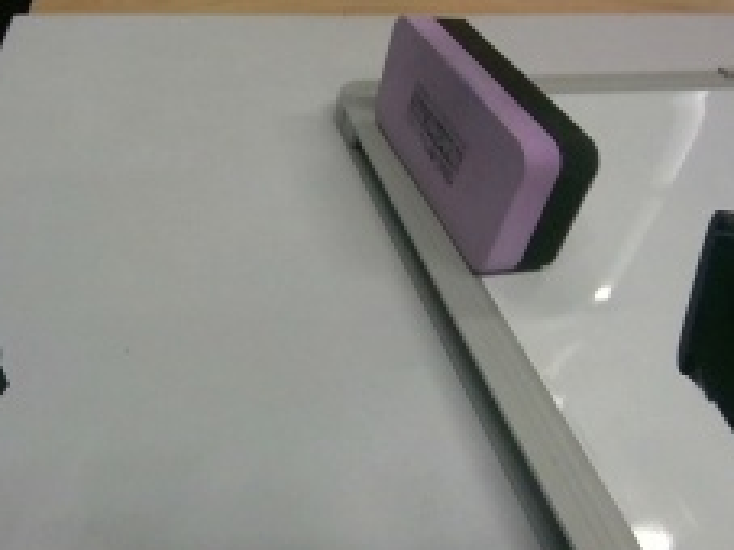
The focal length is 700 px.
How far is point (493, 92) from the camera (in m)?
0.238
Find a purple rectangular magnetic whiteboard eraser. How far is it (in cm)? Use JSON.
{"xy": [493, 150], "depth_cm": 22.7}
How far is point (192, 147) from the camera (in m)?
0.309
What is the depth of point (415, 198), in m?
0.271
